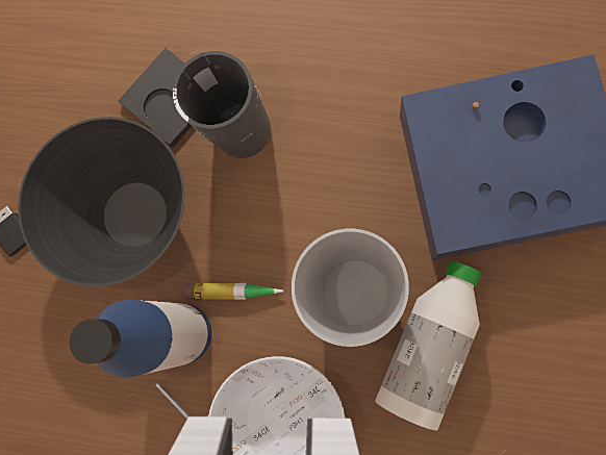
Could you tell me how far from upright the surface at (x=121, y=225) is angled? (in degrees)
90

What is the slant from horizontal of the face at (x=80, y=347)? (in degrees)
0

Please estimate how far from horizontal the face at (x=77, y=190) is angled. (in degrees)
58

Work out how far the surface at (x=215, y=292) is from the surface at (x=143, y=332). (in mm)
137

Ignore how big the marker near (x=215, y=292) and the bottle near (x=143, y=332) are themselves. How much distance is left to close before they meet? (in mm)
5

